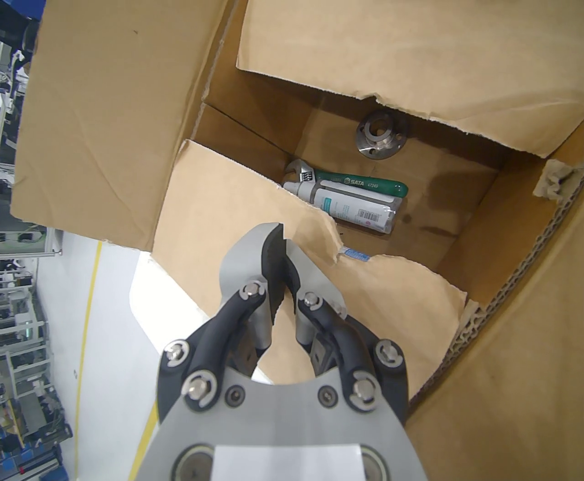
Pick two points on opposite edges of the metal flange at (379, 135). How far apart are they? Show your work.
True size ~ 5.7 cm
Opposite edges: (357, 127), (404, 144)
Apparent size = sqrt((404 - 357)**2 + (144 - 127)**2) = 50 px
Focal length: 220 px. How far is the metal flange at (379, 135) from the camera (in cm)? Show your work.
Distance from the camera = focal length * true size / apparent size = 220 * 5.7 / 50 = 25.1 cm
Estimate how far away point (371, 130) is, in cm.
24.9
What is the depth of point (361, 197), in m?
0.23
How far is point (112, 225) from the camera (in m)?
0.20
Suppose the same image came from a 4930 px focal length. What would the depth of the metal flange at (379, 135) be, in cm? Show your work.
Distance from the camera = focal length * true size / apparent size = 4930 * 5.7 / 50 = 562.0 cm
